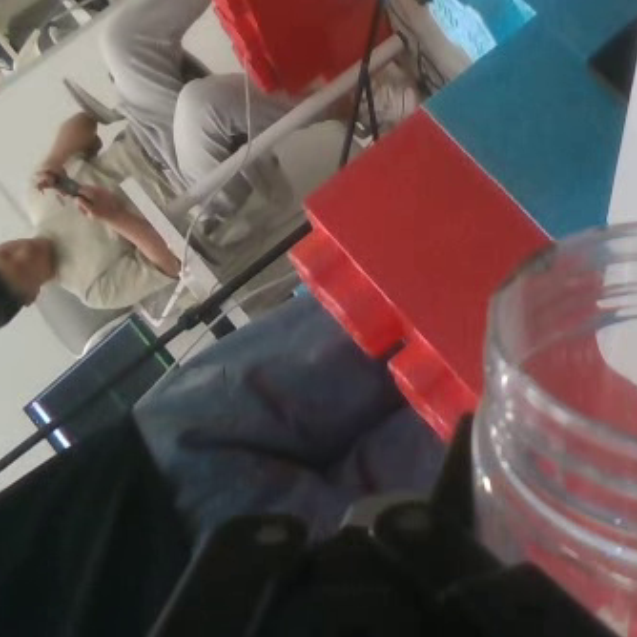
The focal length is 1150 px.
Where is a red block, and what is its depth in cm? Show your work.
Location: (416, 237)
Opposite edges: (356, 338), (509, 197)
Span in pixels = √((509 − 356)² + (338 − 197)²) = 208 px
True span ≈ 18.7 cm
Distance = focal length × true span ÷ span in pixels = 1150 × 18.7 ÷ 208 = 103.4 cm
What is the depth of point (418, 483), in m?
1.13
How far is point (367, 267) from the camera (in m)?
1.02
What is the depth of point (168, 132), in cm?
276.3
